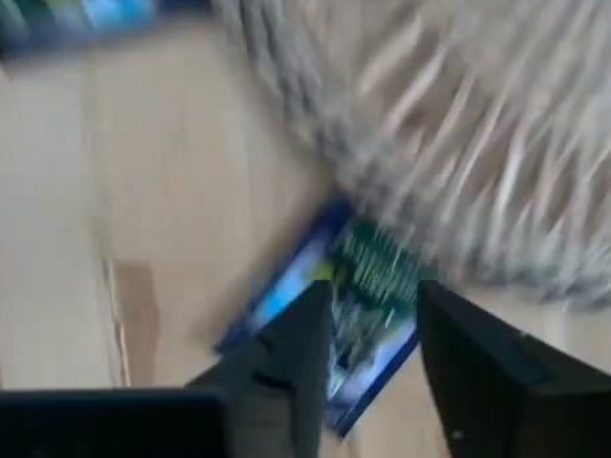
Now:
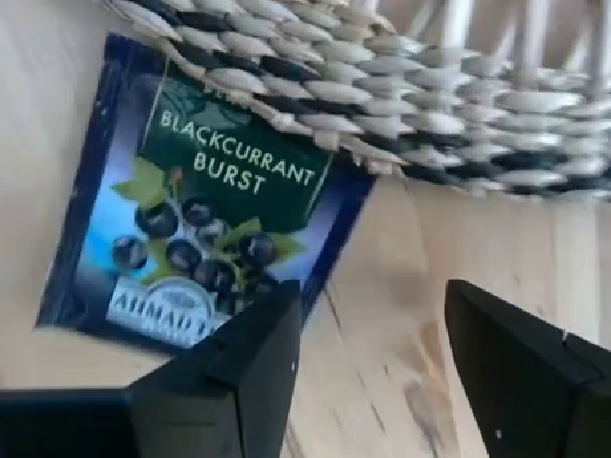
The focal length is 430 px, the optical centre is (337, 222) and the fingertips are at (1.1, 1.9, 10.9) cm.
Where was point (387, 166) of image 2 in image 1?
[461, 274]
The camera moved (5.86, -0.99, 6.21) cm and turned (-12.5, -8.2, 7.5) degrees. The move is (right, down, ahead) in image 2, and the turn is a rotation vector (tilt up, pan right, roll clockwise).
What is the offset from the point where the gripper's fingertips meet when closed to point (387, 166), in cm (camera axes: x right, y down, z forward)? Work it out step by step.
Match in image 1: (461, 274)
Lens distortion: small
Corrected for the turn = (461, 274) rotated by (12.5, 8.2, -7.5) degrees = (531, 158)
Disparity in x = 531 - 387 = 144 px
Pixels from centre = 531 - 337 = 194 px
Depth = (focal length * move right - pixels from centre * move ahead) / disparity = (430 * 5.86 - 194 * 6.21) / 144 = (2519.8 - 1204.74) / 144 = 1315.06 / 144 = 9.1 cm
Right of the camera = (x - centre x) * depth / focal length = (387 - 337) * 9.1 / 430 = 1.1 cm
Down from the camera = (y - centre y) * depth / focal length = (166 - 222) * 9.1 / 430 = -1.2 cm
Offset = (right, down, depth) - fingertips = (1.1, -1.2, 9.1) - (1.1, 1.9, 10.9) = (0.0, -3.1, -1.8) cm
Between the fingers? no
